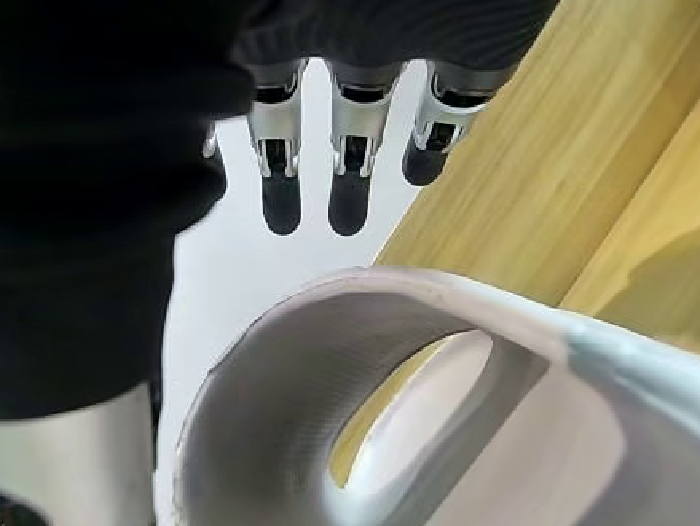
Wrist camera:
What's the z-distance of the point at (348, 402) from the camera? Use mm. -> Approx. 167 millimeters
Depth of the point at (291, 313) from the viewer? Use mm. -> Approx. 120 millimeters
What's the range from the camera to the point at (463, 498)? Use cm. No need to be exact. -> Approx. 15 centimeters
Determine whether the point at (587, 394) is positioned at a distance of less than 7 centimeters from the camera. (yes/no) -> No
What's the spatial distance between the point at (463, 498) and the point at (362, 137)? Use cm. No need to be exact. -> Approx. 11 centimeters
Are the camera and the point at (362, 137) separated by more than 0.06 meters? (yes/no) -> Yes
